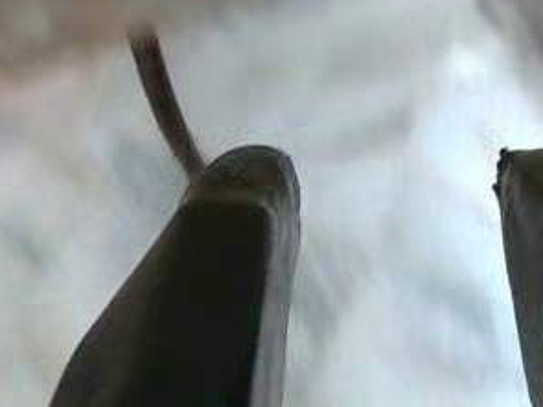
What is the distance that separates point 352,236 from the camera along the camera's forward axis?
0.675m

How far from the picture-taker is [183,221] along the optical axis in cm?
7.6

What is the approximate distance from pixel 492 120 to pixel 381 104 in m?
0.103

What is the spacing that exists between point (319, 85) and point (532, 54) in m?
0.202

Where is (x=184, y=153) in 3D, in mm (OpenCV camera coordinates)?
(-69, -42, 618)

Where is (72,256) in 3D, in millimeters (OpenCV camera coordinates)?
(-182, 48, 725)

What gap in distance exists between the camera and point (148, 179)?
0.721m

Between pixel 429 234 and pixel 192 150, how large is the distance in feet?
0.726

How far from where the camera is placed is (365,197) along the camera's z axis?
0.677 m

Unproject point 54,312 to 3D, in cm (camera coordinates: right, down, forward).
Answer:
(-19.6, 9.7, 72.1)

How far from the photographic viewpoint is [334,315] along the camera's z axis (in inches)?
26.27

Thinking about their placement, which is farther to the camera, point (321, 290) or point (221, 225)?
point (321, 290)

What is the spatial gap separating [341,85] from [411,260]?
0.580 ft

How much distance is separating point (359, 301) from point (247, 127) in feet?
0.634

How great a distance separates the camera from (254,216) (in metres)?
0.075

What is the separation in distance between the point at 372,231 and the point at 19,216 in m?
0.336

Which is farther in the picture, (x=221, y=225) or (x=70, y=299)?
(x=70, y=299)

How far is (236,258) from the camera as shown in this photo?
6.9cm

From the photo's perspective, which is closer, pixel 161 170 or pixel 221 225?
pixel 221 225

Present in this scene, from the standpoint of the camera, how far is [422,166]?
2.194 feet

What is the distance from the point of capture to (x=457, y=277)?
0.647 metres
